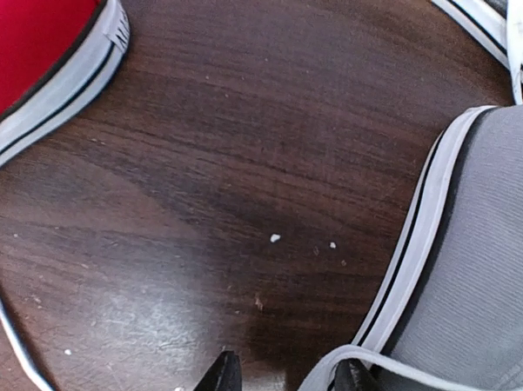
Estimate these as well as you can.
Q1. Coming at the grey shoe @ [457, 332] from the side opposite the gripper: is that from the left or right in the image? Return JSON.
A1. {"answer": "right"}

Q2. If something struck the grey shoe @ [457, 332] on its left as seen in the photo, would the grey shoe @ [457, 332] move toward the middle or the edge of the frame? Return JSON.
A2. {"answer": "the edge"}

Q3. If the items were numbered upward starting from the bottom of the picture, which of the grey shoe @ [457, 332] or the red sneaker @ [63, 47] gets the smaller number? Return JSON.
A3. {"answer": "the grey shoe"}

